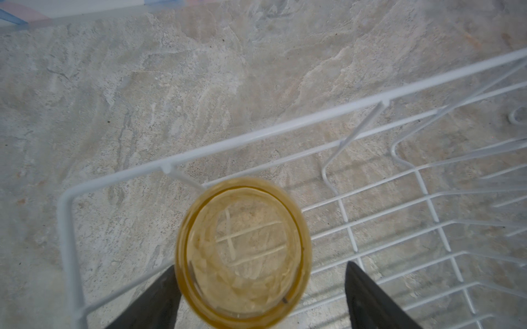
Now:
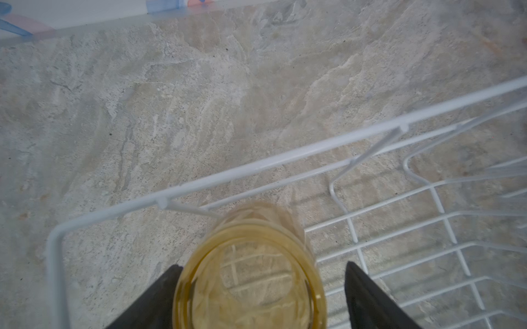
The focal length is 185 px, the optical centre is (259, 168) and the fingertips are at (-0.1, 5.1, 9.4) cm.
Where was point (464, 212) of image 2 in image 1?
[446, 193]
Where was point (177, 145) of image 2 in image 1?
[175, 132]
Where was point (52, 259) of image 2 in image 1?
[62, 220]
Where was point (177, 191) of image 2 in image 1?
[181, 158]
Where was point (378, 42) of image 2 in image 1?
[368, 35]
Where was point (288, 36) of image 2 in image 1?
[282, 28]
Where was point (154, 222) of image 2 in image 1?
[153, 207]
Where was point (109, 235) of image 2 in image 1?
[108, 220]
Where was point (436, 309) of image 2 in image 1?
[420, 285]
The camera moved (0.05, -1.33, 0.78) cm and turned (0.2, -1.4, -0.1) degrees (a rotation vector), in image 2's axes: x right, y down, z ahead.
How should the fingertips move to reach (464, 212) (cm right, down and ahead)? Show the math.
In image 1: (446, 193)
Lens distortion: small
Without the rotation = (446, 193) rotated by (-0.2, 1.4, 0.1) degrees = (455, 195)
Shift in y = 195 - 212 = -17 px
Pixels from centre = 195 - 168 = 27 px
Depth = (focal length * move down - pixels from centre * move ahead) / shift = (185 * (-1.33) - 27 * 0.78) / (-17) = (-246.05 - 21.06) / (-17) = -267.11 / (-17) = 15.7 cm
Right of the camera: about 17.5 cm
Down from the camera: about 3.5 cm
From the fingertips = (right, down, depth) - fingertips = (17.5, 3.5, 15.7) - (-0.1, 5.1, 9.4) = (17.6, -1.6, 6.3) cm
Is that point where the fingertips would close? no
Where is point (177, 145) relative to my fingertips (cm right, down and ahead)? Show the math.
In image 1: (175, 132)
Lens distortion: small, but non-square pixels can throw off triangulation
Estimated depth: about 20.3 cm
Right of the camera = (x - centre x) * depth / focal length = (177 - 259) * 20.3 / 185 = -9.0 cm
Down from the camera = (y - centre y) * depth / focal length = (145 - 168) * 20.3 / 185 = -2.5 cm
From the fingertips = (right, down, depth) - fingertips = (-9.0, -2.5, 20.3) - (-0.1, 5.1, 9.4) = (-8.9, -7.6, 10.9) cm
Is that point where the fingertips would close? no
